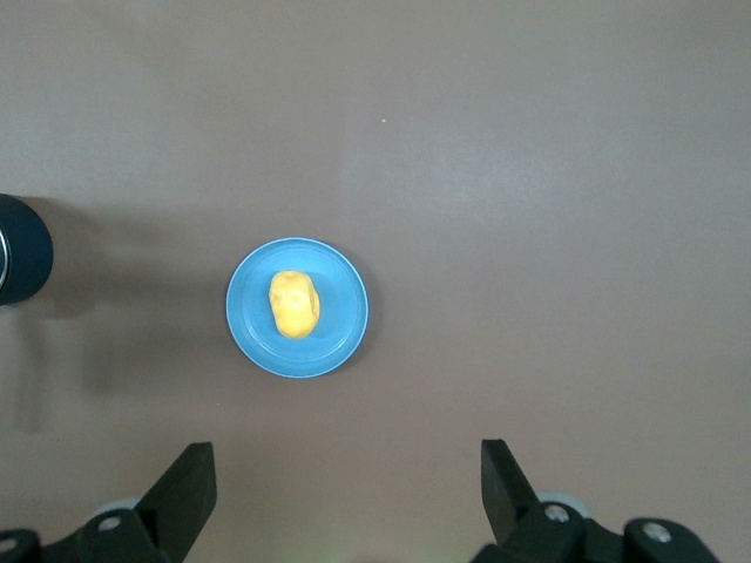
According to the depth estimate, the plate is 653 mm from the camera.
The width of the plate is 199 mm.
